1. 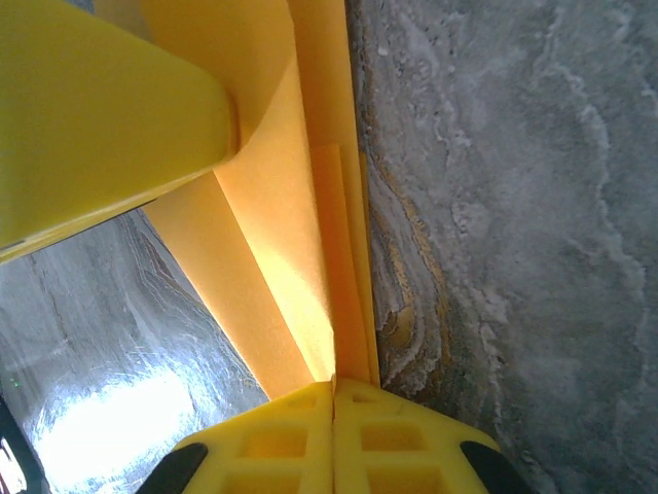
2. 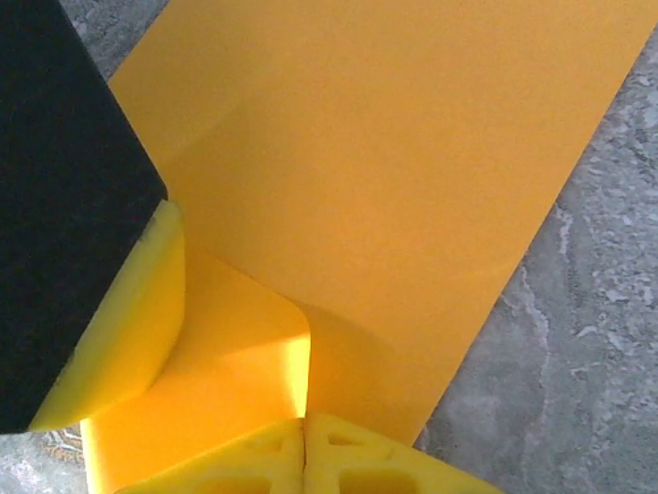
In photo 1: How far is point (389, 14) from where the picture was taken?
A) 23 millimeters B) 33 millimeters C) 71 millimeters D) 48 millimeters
C

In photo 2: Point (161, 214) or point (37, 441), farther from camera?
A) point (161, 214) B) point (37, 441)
B

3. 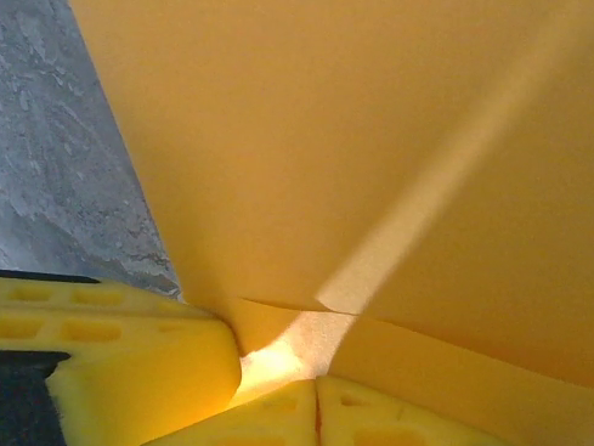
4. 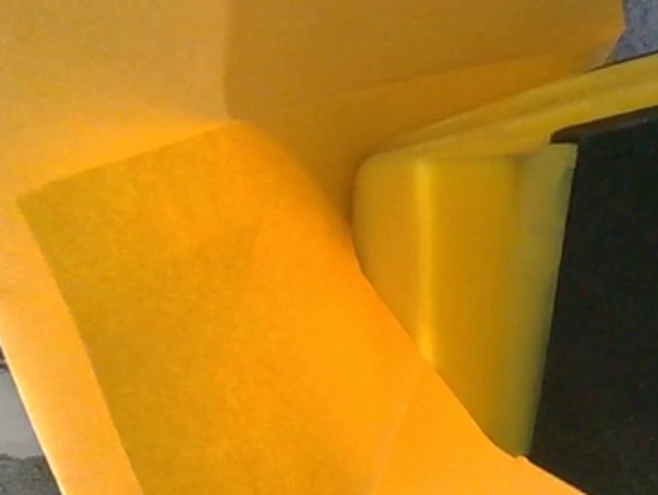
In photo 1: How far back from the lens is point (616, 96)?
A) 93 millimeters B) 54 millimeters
B

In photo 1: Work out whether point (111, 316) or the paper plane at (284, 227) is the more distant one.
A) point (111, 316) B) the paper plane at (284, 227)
A

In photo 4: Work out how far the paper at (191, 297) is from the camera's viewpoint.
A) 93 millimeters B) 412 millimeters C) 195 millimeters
A

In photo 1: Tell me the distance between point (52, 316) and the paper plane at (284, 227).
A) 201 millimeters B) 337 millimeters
A

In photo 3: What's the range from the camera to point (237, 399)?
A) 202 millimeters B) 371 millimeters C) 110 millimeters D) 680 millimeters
C

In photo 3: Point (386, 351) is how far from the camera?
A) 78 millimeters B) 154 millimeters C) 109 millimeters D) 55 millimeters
A

